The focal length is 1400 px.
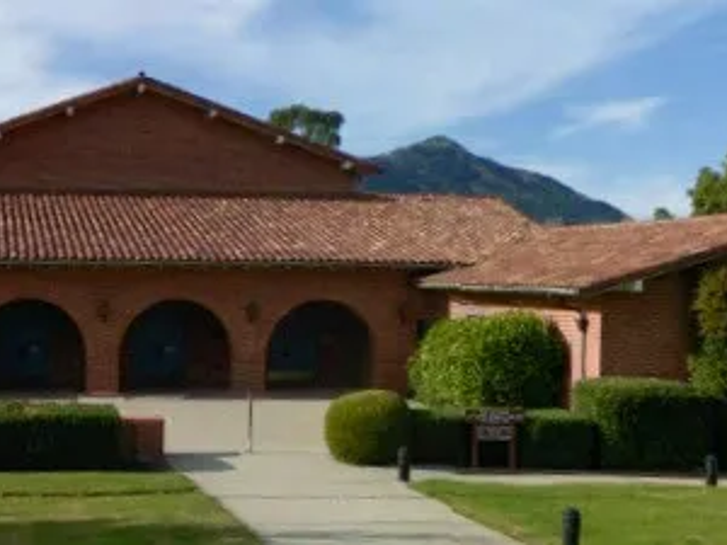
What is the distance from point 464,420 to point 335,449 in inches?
74.7

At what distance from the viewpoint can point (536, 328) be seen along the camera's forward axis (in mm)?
23012

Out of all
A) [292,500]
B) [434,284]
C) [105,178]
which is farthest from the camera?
[105,178]

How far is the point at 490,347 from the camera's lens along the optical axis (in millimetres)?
22812

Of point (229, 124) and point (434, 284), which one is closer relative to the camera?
point (434, 284)

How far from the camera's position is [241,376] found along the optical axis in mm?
28785

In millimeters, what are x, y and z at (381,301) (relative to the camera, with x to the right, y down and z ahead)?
(378, 611, 29472)

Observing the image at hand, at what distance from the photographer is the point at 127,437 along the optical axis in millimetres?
19220

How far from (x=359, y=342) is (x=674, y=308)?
35.9ft

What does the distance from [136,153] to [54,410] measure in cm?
1724

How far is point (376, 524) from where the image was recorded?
14.6 m

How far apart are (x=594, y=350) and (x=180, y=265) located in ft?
31.3

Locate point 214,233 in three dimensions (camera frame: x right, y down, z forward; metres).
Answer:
(-3.21, -0.84, 30.04)

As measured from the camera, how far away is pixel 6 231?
29100 millimetres

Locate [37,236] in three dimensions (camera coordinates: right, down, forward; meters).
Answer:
(-6.76, -0.75, 28.80)

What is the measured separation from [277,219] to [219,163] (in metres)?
4.62

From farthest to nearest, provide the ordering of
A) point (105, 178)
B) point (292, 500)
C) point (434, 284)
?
point (105, 178) → point (434, 284) → point (292, 500)

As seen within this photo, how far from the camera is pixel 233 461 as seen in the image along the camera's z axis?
64.3ft

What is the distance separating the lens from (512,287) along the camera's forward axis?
78.6 feet

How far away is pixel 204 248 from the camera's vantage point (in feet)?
94.2

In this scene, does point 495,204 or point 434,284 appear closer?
point 434,284

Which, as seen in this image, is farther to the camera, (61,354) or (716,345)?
(61,354)

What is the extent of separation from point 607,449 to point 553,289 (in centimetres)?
284
